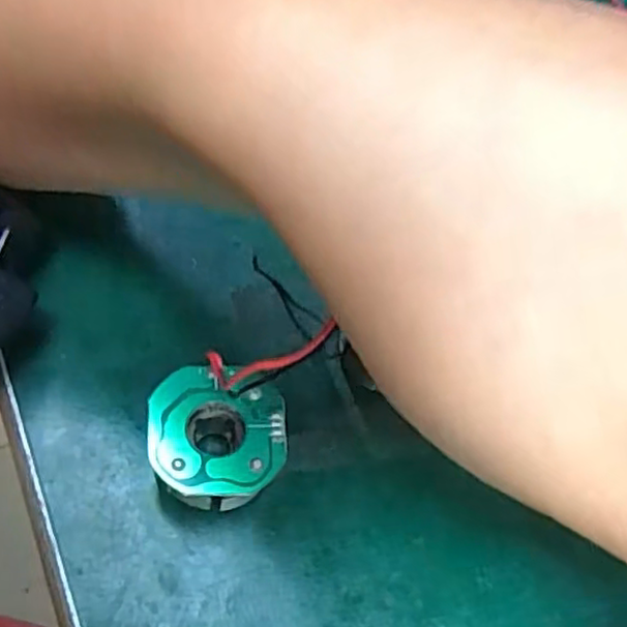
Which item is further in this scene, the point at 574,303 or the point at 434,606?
the point at 434,606

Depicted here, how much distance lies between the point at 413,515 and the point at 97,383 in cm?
8.7

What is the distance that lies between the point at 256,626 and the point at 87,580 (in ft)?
0.132

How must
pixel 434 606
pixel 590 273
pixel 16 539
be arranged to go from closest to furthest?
pixel 590 273
pixel 434 606
pixel 16 539

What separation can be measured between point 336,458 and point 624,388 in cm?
11.1

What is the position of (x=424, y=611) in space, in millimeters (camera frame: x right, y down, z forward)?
(26, 70, 159)

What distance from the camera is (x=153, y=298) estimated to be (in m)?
0.190

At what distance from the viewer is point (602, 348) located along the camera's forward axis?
2.71 inches

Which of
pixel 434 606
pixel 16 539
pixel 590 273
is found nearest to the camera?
pixel 590 273

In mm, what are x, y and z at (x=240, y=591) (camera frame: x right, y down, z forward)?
(-17, 64, 152)

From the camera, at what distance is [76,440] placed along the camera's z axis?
0.167 meters

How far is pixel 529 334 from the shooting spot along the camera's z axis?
70 mm

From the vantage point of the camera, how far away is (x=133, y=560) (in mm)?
152

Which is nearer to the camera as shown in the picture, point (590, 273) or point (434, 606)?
point (590, 273)

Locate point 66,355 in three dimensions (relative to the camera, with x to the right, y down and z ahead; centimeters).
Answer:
(-6.5, 1.1, 17.8)

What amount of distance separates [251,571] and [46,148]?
0.327ft

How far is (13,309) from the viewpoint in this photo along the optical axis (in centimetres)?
15.3

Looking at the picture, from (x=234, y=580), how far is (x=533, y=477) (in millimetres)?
99

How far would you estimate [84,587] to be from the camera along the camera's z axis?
0.481 ft

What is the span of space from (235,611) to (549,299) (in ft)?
0.370

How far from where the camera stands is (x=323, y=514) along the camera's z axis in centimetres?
16.6

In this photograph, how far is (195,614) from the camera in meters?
0.148
